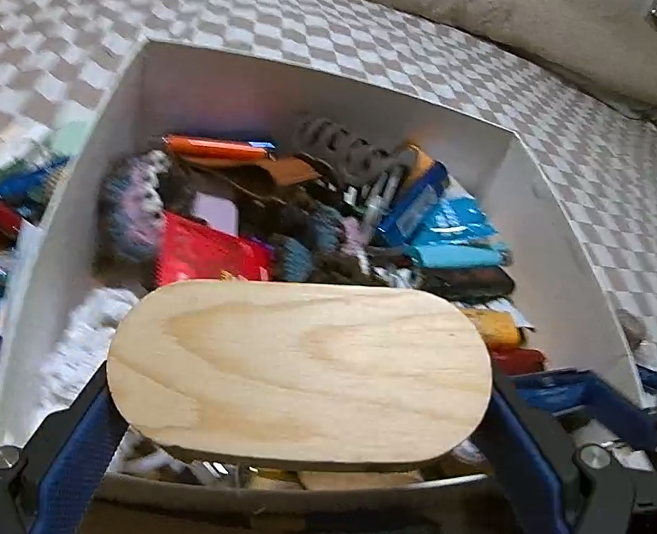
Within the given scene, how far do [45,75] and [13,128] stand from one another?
11.6 centimetres

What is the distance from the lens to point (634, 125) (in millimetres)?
988

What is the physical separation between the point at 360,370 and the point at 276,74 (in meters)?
0.247

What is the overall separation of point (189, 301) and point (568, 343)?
26.1cm

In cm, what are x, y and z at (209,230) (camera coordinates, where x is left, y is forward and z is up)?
(6.3, 22.6, 1.9)

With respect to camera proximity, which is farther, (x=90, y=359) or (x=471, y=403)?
(x=90, y=359)

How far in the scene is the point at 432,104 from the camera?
12.31 inches

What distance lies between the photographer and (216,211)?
0.254m

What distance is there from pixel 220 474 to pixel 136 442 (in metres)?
0.038

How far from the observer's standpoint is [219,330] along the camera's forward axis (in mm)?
96

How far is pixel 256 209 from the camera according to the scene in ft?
0.840

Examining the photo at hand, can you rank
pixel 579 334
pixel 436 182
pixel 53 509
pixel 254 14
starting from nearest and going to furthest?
1. pixel 53 509
2. pixel 579 334
3. pixel 436 182
4. pixel 254 14

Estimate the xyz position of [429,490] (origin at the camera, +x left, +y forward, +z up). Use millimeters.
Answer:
(-38, 144, -83)

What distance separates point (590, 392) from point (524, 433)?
0.139 m

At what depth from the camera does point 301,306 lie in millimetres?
101

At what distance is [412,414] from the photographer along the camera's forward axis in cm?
8.8

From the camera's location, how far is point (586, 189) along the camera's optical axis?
0.602m

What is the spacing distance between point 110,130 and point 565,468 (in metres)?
0.248

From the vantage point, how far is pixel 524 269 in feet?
1.040

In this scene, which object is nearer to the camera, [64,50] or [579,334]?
[579,334]

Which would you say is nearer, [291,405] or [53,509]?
[53,509]

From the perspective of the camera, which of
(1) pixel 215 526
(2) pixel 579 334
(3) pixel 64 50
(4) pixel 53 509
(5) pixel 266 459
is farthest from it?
(3) pixel 64 50

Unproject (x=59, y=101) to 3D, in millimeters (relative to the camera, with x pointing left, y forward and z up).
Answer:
(254, 337, 156)
